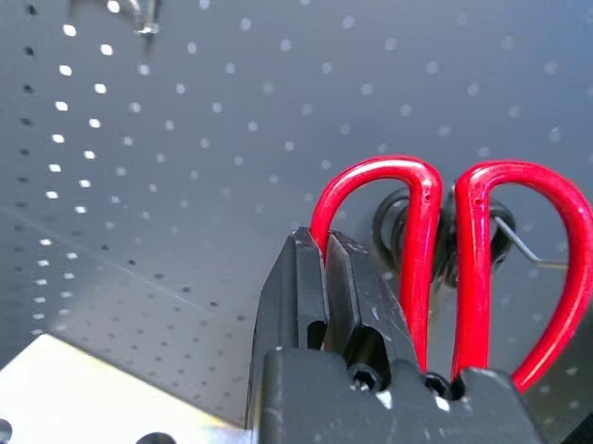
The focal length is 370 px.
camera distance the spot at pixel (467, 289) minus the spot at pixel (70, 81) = -14 cm.
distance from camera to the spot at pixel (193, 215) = 24 cm.
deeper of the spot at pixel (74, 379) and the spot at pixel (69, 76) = The spot at pixel (74, 379).
